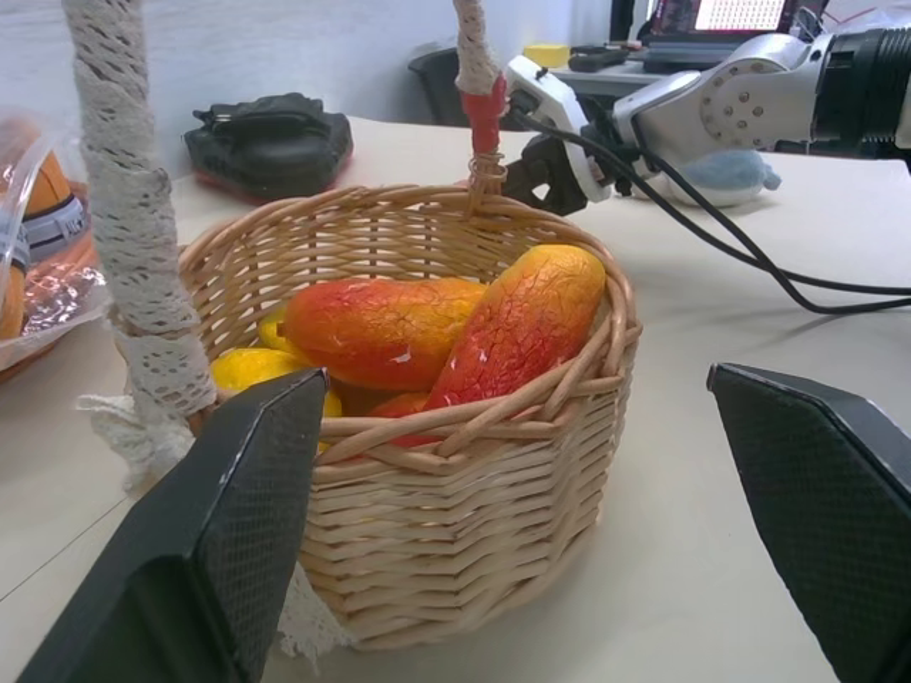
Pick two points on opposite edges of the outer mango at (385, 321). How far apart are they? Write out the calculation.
Real size ≈ 4.5 cm
Endpoints: (385, 281), (385, 389)
Apparent size = 389 - 281 = 108 px
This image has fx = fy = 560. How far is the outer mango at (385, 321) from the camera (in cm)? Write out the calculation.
Depth = focal length · real size / apparent size = 560 · 4.5 / 108 = 23.3 cm
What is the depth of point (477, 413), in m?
0.142
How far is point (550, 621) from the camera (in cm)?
20.1
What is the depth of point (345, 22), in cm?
82.3
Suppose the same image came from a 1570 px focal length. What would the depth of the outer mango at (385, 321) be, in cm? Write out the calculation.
Depth = focal length · real size / apparent size = 1570 · 4.5 / 108 = 65.4 cm
